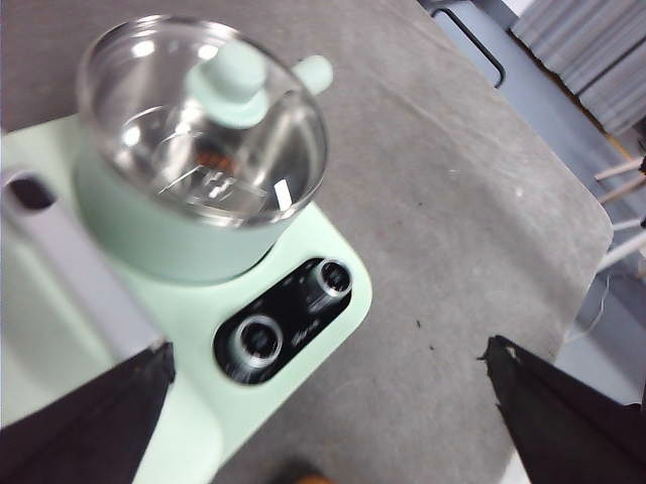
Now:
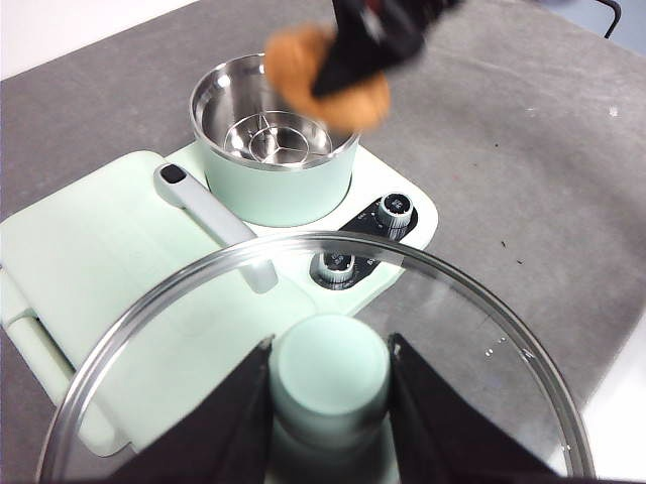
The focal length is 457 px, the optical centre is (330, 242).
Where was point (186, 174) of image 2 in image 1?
[56, 198]
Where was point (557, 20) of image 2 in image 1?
[481, 80]
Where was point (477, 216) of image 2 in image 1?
[397, 285]
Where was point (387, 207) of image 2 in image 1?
[323, 280]
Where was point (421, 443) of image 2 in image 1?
on the gripper
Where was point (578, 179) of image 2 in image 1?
[487, 259]
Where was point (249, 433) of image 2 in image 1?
on the gripper
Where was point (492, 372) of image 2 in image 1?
out of view
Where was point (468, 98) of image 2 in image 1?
[399, 142]
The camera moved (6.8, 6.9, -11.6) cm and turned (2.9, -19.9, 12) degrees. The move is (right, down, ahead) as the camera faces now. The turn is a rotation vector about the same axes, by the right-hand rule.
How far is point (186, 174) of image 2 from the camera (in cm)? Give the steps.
In image 1: (56, 198)
Lens distortion: small
Without the rotation = (56, 198) rotated by (-2.9, 19.9, -12) degrees = (240, 261)
Shift in y = 261 - 174 = 87 px
Pixels from centre = 261 - 242 = 19 px
Depth = (focal length * move down - pixels from centre * move ahead) / shift = (457 * 6.9 - 19 * (-11.6)) / 87 = (3153.3 - (-220.4)) / 87 = 3373.7 / 87 = 38.8 cm
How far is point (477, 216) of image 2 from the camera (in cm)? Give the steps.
In image 1: (397, 285)
Lens distortion: small
Without the rotation = (397, 285) rotated by (-2.9, 19.9, -12) degrees = (587, 280)
Shift in x = 587 - 477 = 110 px
Pixels from centre = 587 - 330 = 257 px
Depth = (focal length * move right - pixels from centre * move ahead) / shift = (457 * 6.8 - 257 * (-11.6)) / 110 = (3107.6 - (-2981.2)) / 110 = 6088.8 / 110 = 55.4 cm
